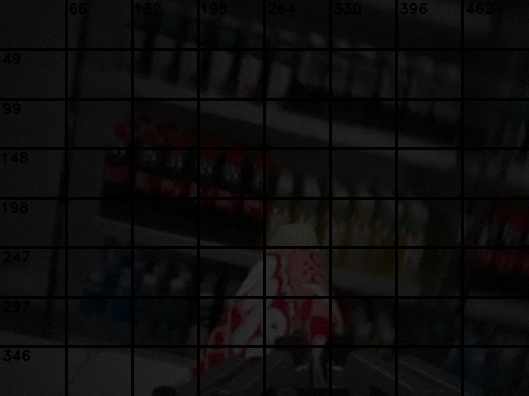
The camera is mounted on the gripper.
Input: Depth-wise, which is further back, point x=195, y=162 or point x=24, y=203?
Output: point x=24, y=203
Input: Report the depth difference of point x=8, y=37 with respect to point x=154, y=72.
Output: 0.54 m
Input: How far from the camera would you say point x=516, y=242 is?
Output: 1.31 m
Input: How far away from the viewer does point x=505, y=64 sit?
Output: 1.14 m
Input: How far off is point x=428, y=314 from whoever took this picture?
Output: 1.25 m
